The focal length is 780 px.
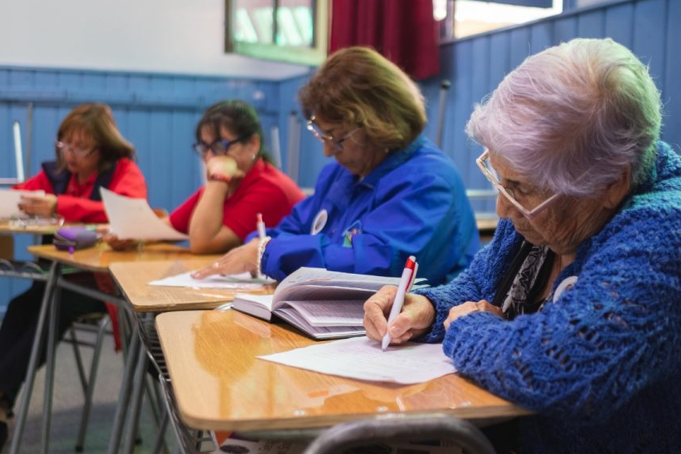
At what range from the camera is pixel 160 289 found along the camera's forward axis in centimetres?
170

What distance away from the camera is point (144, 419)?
3.19 m

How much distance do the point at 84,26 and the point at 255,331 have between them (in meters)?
4.64

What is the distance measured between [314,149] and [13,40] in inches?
84.4

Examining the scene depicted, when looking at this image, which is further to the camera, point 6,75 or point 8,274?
point 6,75

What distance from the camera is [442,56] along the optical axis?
425 cm

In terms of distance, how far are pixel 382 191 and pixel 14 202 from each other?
1.70m

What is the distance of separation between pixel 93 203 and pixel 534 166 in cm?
249

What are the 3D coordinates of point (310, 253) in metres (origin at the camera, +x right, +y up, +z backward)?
(-0.07, -0.06, -1.80)

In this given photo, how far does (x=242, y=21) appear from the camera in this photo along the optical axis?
4.73 meters

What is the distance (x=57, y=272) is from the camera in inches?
97.3

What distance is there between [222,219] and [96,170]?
0.99m

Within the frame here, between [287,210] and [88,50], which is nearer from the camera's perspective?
[287,210]

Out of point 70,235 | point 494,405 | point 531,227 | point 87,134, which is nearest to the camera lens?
point 494,405

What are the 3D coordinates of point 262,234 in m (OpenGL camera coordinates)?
(-0.20, -0.02, -2.02)

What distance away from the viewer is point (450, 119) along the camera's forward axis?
4190 millimetres

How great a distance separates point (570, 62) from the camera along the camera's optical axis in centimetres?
100

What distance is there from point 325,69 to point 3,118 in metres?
3.62

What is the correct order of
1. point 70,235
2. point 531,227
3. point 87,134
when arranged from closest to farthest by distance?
point 531,227 < point 70,235 < point 87,134

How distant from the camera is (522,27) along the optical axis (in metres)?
3.65

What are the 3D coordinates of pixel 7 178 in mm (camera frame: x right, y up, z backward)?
(-2131, 313, -4981)

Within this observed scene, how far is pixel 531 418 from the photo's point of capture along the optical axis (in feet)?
3.47
